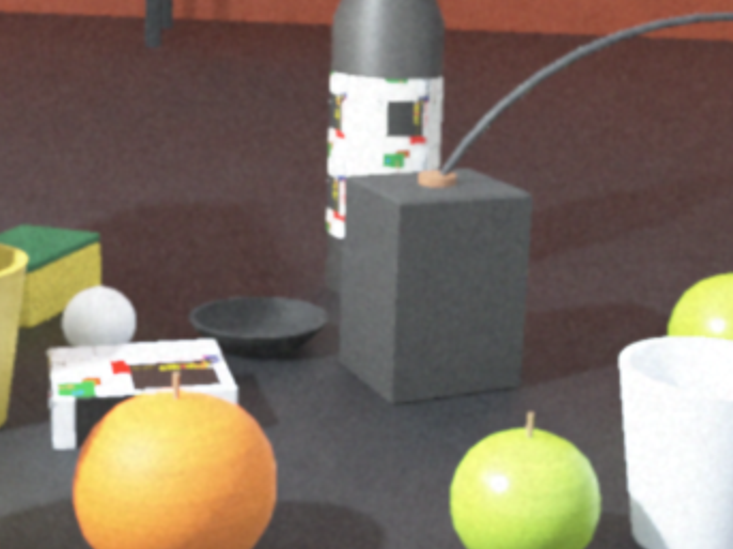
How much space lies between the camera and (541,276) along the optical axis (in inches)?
38.17

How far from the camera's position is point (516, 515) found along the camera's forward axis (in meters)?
0.50

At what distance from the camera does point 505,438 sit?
0.53m

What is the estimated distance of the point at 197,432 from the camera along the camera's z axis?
1.623ft

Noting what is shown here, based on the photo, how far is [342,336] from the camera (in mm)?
760

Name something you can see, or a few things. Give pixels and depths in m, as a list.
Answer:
- bottle (385, 50): 0.854 m
- cup (704, 445): 0.517 m
- bowl (257, 323): 0.821 m

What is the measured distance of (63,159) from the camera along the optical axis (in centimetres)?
134.0

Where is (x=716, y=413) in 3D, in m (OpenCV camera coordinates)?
(0.138, 0.055, 0.511)

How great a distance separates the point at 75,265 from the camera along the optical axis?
0.86 meters

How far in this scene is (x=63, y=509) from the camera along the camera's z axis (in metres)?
0.58
